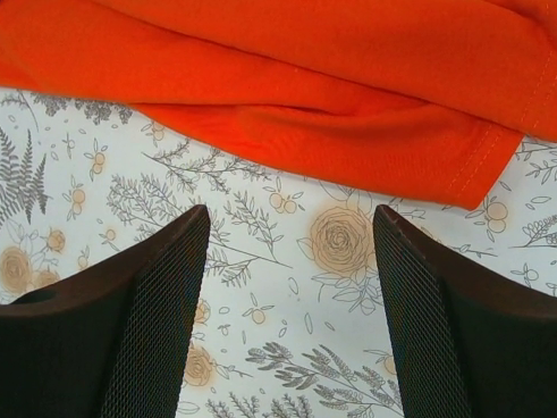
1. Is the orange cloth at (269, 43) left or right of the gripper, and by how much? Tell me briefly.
1.4cm left, approximately.
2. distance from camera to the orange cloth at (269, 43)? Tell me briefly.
I'd say 26.1cm.
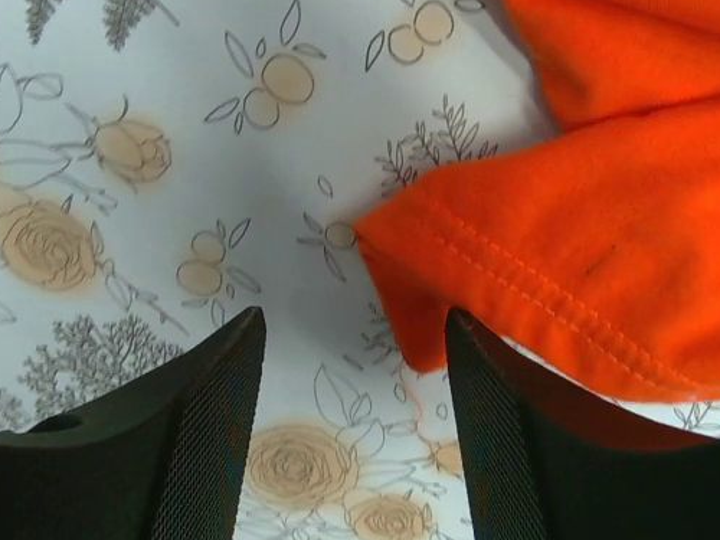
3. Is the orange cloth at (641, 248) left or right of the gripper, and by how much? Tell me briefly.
6.6cm right, approximately.
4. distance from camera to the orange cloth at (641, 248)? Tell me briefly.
I'd say 12.9cm.
